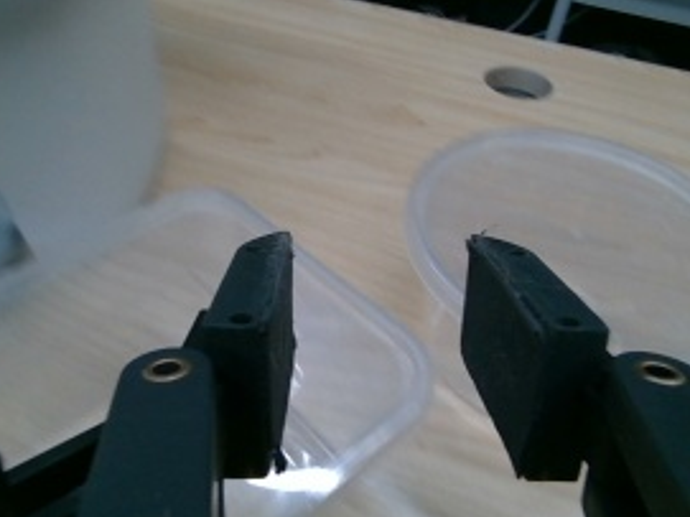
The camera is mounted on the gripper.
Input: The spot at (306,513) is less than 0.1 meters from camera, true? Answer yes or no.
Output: No
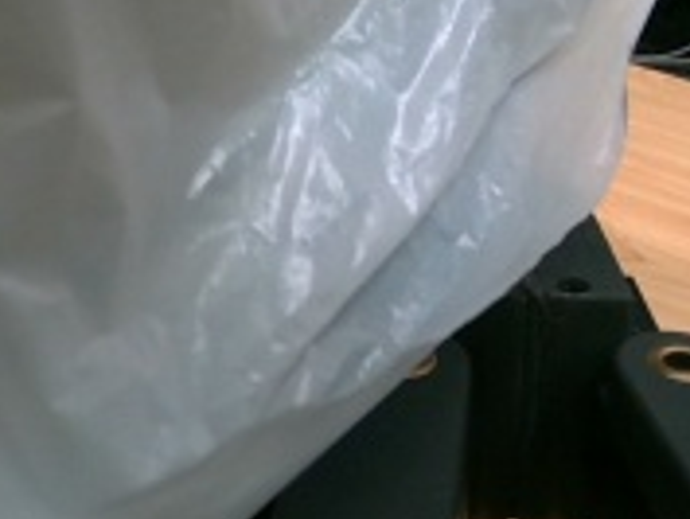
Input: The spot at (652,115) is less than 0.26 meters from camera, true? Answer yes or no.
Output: No
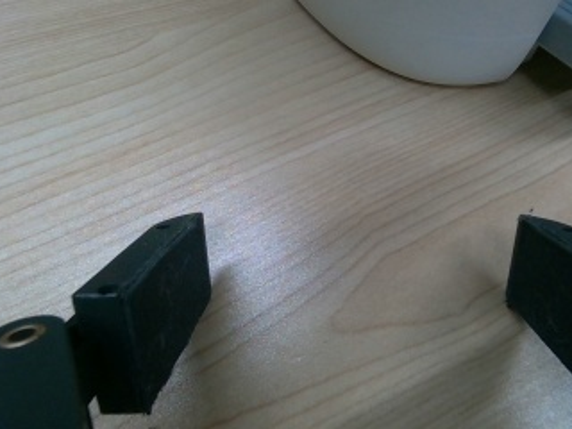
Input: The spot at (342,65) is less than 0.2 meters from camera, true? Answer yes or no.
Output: Yes
